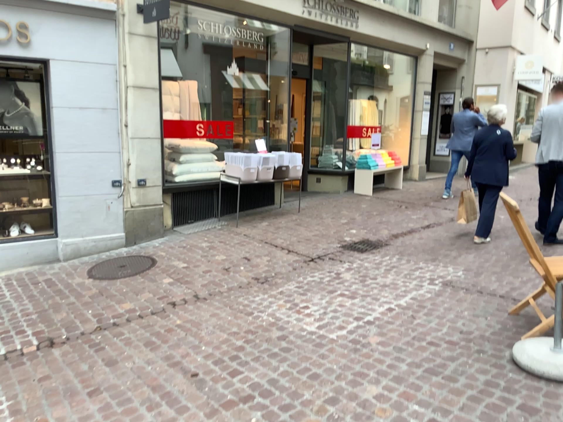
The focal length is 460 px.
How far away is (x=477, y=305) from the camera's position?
3.48 meters

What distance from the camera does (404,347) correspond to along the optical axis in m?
2.92

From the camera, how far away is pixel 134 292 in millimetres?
4344

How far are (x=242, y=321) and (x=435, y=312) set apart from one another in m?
1.45

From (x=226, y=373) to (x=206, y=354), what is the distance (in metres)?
0.32

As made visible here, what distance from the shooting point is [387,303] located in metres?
3.66

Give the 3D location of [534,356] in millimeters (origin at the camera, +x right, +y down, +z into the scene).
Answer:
(1419, 798, 2547)

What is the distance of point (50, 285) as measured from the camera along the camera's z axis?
4.68 metres

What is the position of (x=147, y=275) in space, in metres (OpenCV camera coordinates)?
(-1.36, 0.67, 4.85)

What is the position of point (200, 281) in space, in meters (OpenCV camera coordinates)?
(-0.75, 0.69, 4.54)

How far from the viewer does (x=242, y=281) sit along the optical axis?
4461 mm

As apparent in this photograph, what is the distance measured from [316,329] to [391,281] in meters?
1.18

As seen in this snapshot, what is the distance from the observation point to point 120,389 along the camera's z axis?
2.69 m

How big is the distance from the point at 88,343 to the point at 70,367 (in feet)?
1.13

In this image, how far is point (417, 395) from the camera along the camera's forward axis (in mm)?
2387

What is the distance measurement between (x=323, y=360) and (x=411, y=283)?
155 cm

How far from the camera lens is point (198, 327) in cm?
348
